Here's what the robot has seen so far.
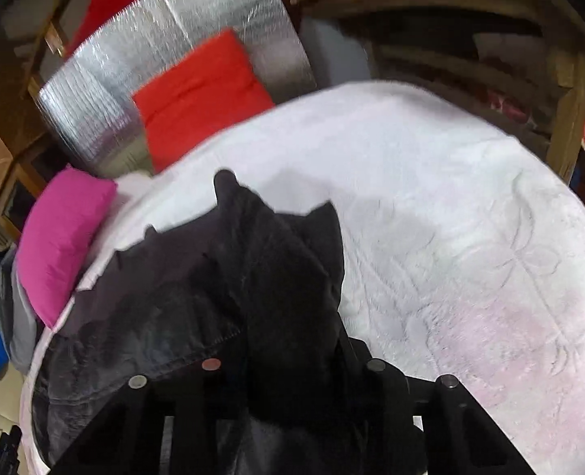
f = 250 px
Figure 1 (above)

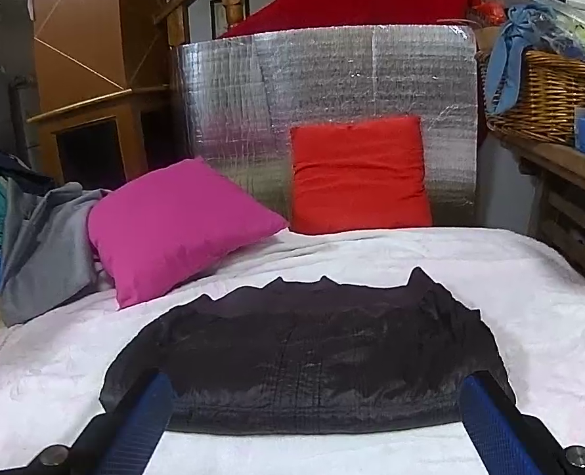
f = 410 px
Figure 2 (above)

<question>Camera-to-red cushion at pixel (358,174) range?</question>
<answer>117.6 cm</answer>
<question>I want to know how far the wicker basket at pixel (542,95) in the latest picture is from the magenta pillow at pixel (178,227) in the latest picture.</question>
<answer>88.4 cm</answer>
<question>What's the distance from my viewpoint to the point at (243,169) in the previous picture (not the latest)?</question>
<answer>37.6 cm</answer>
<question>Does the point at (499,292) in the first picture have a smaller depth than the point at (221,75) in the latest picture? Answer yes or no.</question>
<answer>Yes</answer>
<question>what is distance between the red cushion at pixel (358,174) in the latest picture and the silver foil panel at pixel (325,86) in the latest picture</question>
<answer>33.0 cm</answer>
